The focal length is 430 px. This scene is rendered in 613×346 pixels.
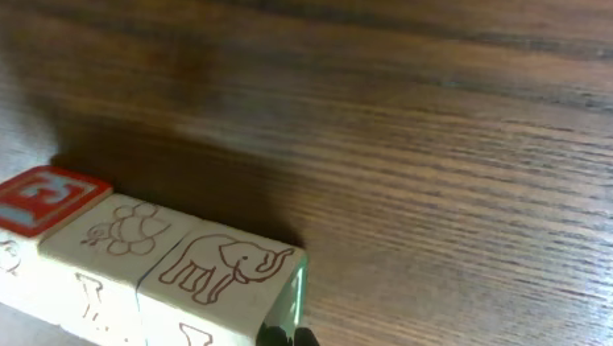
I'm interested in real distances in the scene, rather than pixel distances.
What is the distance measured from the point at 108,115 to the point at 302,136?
0.057 meters

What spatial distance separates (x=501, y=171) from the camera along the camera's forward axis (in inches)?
3.43

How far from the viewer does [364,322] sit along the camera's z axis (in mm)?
116

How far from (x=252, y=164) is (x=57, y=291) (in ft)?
0.200

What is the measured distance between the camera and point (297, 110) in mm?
97

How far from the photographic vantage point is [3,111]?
0.433ft

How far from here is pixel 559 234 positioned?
0.088 metres

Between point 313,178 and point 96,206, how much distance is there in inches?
2.52

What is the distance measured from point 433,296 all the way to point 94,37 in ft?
0.351

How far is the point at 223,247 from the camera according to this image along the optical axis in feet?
0.352

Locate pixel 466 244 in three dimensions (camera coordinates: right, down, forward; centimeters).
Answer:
(3.5, 1.6, 9.6)

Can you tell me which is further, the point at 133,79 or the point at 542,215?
the point at 133,79

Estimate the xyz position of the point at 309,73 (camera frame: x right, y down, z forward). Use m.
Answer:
(0.000, -0.021, 0.092)

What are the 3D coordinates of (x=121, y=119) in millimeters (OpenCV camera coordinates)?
(-51, -15, 116)

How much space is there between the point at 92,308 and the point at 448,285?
88mm

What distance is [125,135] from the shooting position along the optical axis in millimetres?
118

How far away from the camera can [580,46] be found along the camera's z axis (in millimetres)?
75

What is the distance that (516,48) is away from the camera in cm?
7.8

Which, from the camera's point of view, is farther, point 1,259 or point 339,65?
point 1,259
